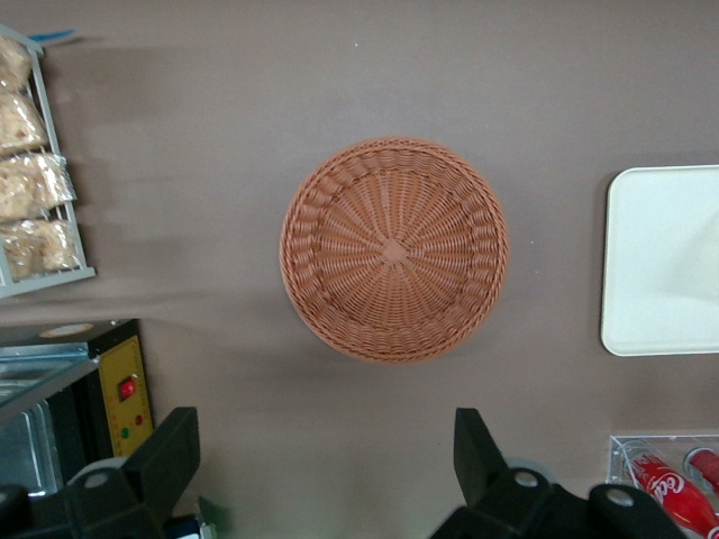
The basket at (392, 249) is at a depth of 598 mm.
The real-world distance between point (483, 57) and point (271, 417) is approximately 587 mm.
Of point (192, 451) and point (530, 175), the one sitting further away is point (530, 175).
As far as I can tell, point (617, 82) is 572 mm from the camera.
Point (511, 17) has a depth from the camera of 561 mm.
The image puts point (478, 503) at a depth of 93 mm.
From where the picture was taken, point (271, 417) is about 654 mm away.
In camera coordinates, point (483, 57) has a depth of 570 mm.
